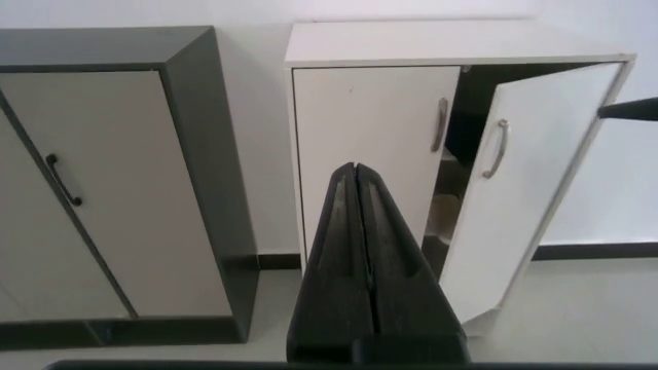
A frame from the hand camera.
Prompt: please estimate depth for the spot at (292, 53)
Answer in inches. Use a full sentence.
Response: Relative to the camera, the spot at (292, 53) sits at a depth of 19.5in.

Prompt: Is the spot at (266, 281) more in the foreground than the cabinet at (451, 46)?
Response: No

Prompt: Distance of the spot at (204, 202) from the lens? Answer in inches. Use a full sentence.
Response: The camera is separated from the spot at (204, 202) by 24.4in.

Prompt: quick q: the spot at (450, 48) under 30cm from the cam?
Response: No

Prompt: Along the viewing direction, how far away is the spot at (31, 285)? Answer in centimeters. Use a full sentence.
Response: The z-distance from the camera to the spot at (31, 285) is 76.4cm.

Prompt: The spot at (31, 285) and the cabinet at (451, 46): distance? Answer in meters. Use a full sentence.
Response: The distance of the spot at (31, 285) from the cabinet at (451, 46) is about 0.974m.

